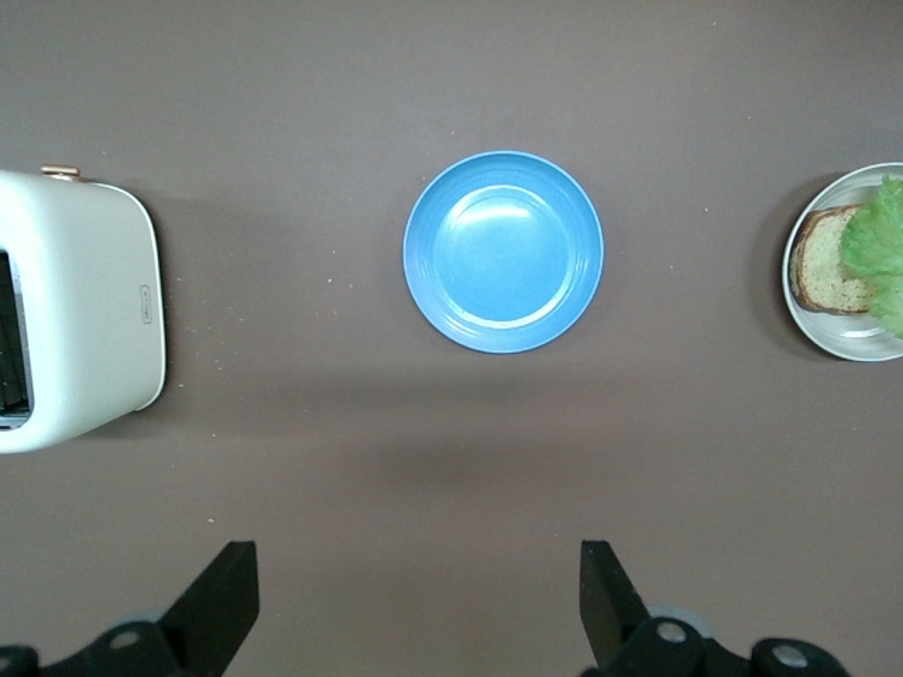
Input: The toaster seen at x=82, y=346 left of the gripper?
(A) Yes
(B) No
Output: (A) Yes
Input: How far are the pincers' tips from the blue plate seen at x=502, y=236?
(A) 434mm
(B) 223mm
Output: (A) 434mm
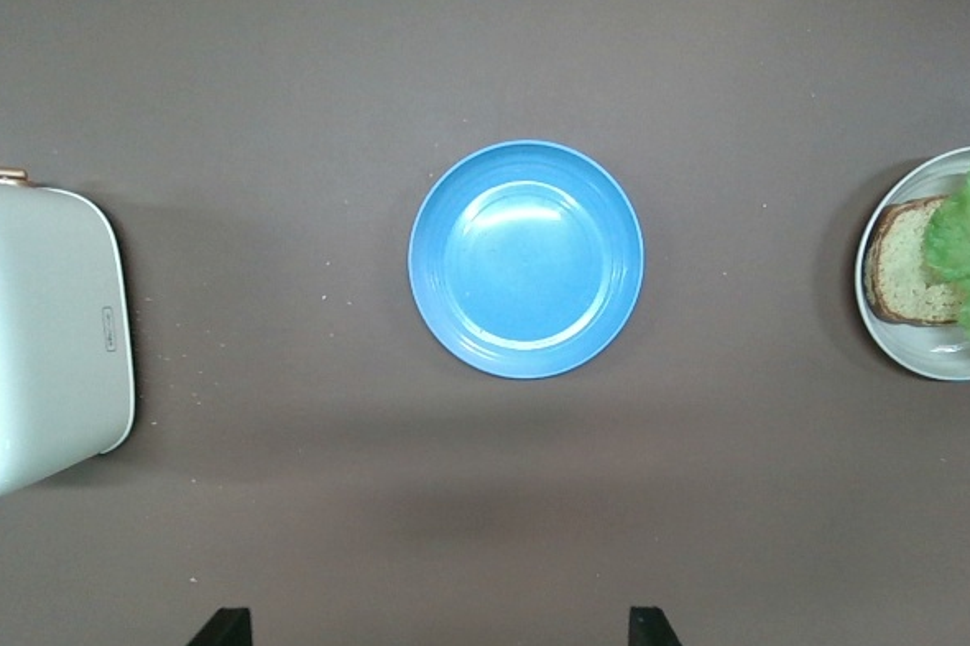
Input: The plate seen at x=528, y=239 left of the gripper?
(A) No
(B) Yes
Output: (A) No
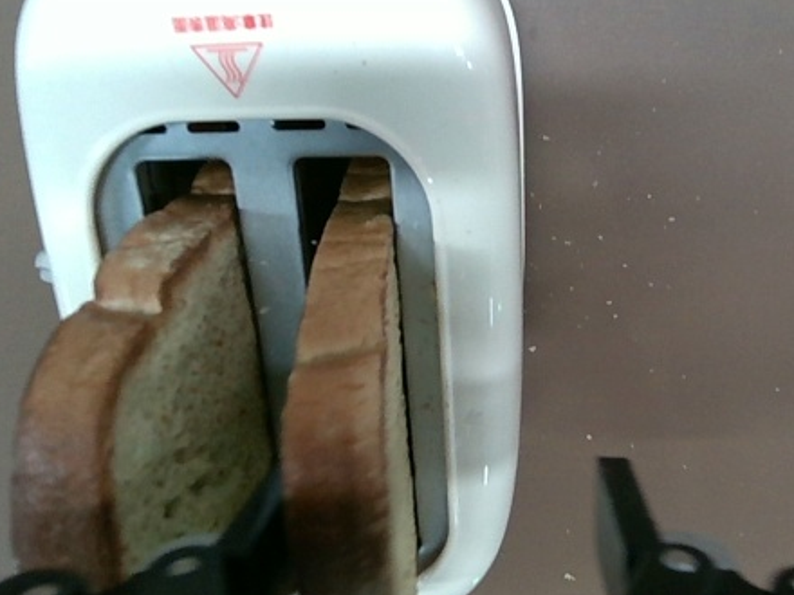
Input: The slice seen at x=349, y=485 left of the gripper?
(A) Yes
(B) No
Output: (A) Yes
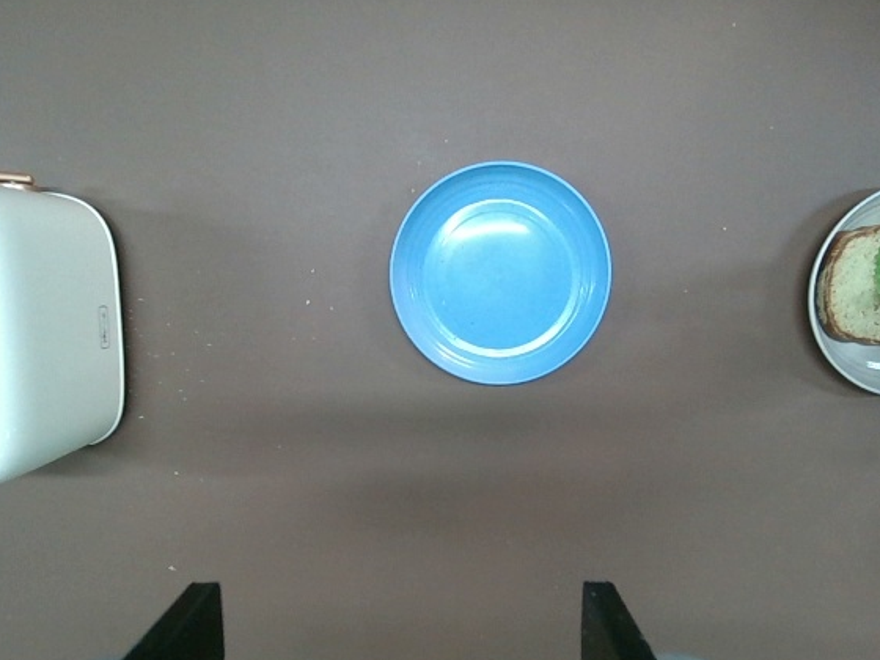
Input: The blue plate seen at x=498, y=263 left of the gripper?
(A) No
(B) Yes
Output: (A) No
